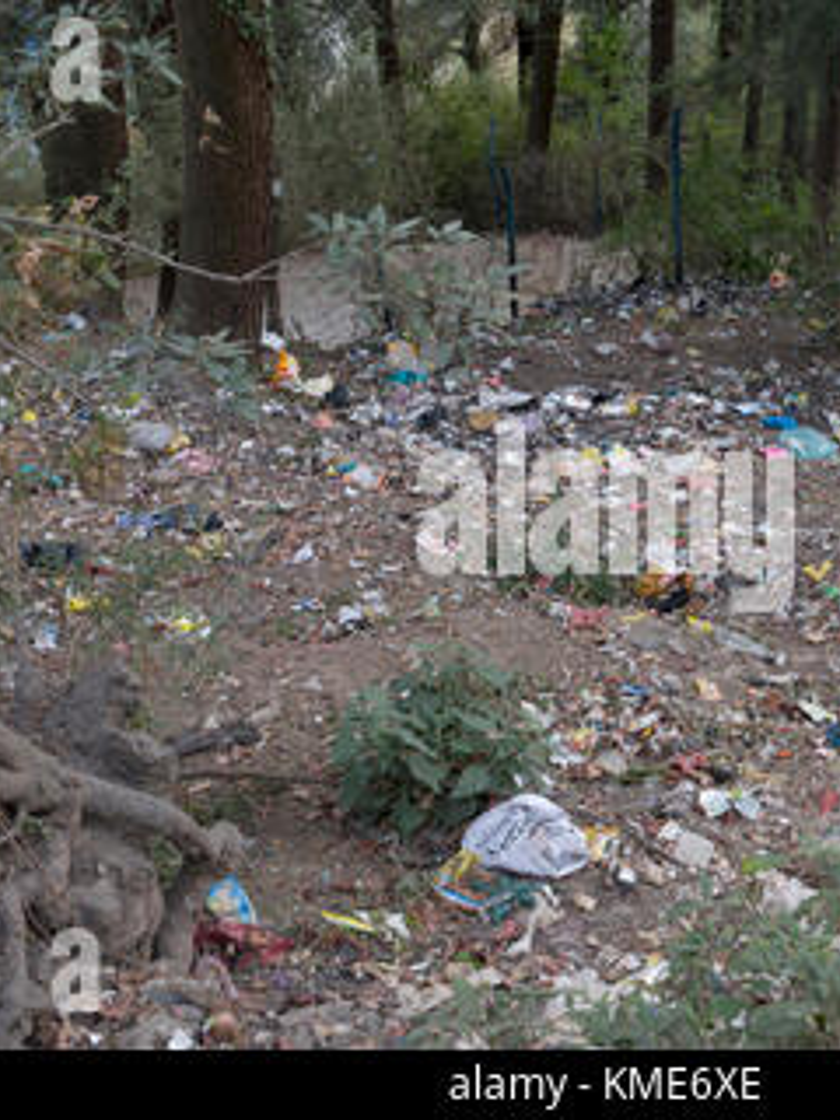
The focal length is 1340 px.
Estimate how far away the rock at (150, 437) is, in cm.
545.3
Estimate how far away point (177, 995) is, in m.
2.383
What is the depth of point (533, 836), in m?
3.023
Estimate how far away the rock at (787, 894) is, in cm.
298.2
